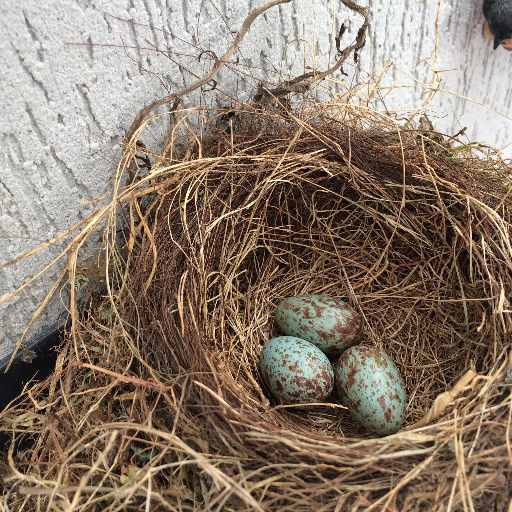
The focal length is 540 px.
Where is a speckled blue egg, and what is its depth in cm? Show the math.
Position in the image: (371, 389)
Opposite edges: (350, 348), (393, 433)
Span in pixels = √((393 − 350)² + (433 − 348)²) = 95 px
Physical span ≈ 2.7 cm
Distance = focal length × physical span ÷ span in pixels = 540 × 2.7 ÷ 95 = 15.3 cm
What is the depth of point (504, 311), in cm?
14.2
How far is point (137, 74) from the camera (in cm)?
15.9
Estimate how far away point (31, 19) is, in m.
0.137
